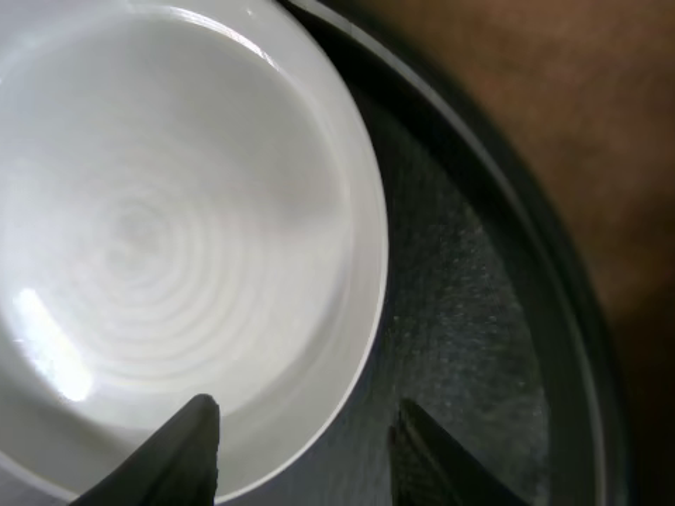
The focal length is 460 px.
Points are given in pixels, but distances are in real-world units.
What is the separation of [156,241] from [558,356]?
0.455 ft

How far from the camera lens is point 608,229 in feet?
0.491

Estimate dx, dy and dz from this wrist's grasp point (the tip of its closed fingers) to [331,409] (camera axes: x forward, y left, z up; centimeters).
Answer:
(5.3, -0.6, -1.6)

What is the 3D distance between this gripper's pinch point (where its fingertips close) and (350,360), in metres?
0.054

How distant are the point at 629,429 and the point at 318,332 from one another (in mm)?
92

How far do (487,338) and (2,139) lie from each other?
7.45 inches

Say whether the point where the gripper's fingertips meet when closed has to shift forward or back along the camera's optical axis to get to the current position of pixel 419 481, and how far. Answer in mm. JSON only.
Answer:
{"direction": "back", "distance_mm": 21}

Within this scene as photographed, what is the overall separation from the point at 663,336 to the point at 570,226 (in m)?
0.044

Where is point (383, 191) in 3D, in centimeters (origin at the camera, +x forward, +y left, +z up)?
(15.1, -1.5, 2.0)

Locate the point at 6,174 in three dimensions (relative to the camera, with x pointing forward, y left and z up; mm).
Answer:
(165, 128, 30)

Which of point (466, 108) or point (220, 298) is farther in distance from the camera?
point (220, 298)

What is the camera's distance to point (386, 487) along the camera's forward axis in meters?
0.162

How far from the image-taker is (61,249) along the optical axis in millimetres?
167

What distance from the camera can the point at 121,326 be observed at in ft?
0.545

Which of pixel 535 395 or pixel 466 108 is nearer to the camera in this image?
pixel 466 108

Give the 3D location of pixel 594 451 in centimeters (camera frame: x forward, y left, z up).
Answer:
(13.8, -7.4, -5.8)

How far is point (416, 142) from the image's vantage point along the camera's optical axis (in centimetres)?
14.6

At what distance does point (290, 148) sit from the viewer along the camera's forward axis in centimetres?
14.9

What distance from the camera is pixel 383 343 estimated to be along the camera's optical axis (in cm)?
15.7

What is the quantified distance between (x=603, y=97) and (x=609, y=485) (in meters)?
0.115

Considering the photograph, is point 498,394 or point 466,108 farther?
point 498,394

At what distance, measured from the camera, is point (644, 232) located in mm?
149

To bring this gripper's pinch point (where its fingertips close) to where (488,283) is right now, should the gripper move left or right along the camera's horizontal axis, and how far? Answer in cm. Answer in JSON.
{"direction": "right", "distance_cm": 5.6}

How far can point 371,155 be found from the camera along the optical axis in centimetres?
13.9

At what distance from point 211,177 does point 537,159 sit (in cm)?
10.8
